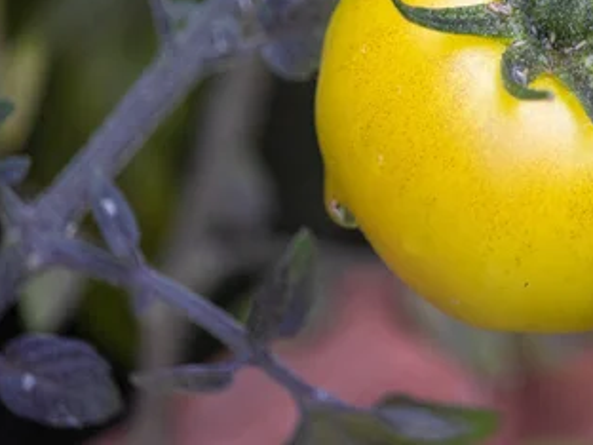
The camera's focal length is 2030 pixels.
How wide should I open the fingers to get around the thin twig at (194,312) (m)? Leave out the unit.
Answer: 0.004
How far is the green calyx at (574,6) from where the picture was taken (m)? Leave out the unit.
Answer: 0.251
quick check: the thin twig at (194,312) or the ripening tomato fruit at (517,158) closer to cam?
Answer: ripening tomato fruit
